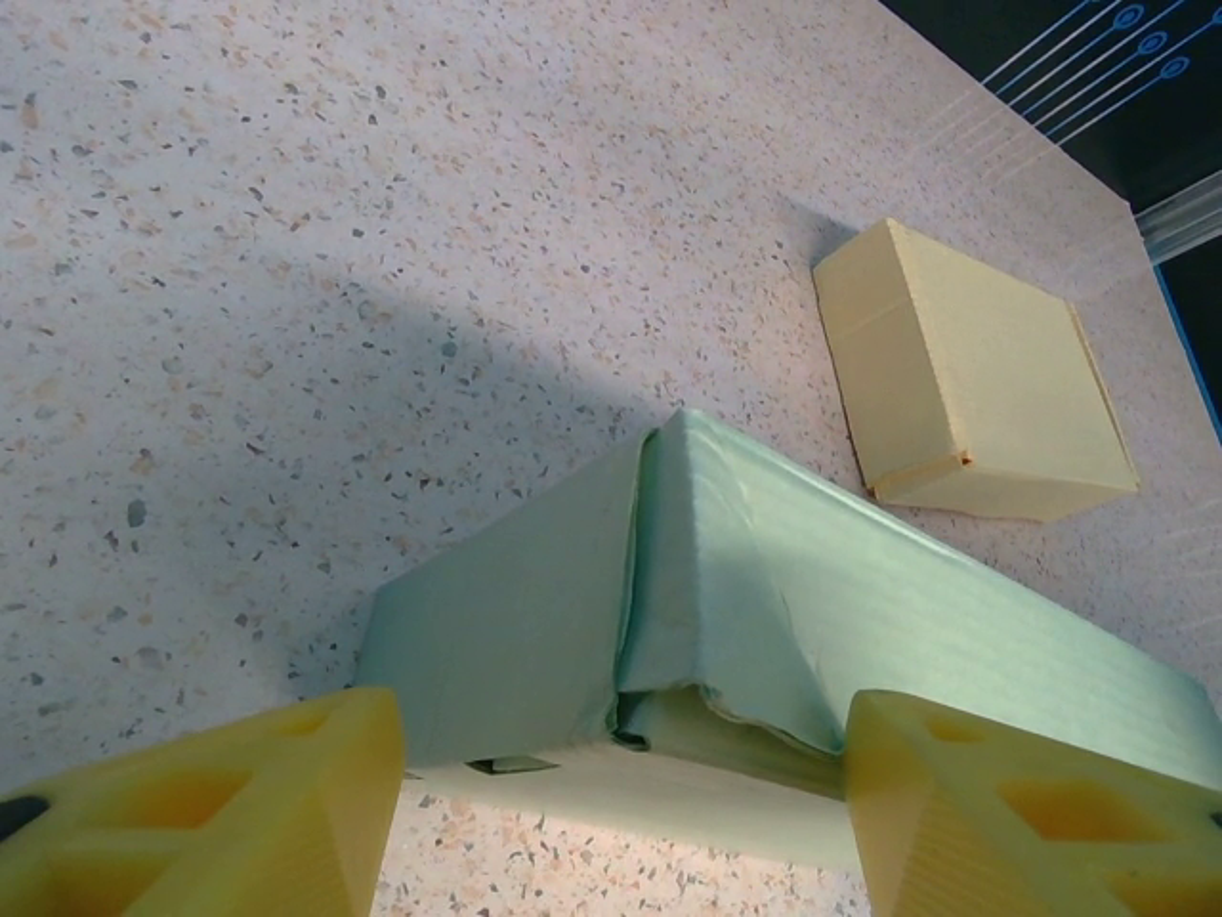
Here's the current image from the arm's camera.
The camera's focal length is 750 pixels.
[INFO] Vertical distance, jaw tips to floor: 8.7 cm
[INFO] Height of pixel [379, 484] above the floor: 0.0 cm
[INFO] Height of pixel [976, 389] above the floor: 4.2 cm
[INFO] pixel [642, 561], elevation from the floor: 9.9 cm
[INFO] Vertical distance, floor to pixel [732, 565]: 10.7 cm
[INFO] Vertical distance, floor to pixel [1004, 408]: 4.2 cm
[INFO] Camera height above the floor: 16.9 cm
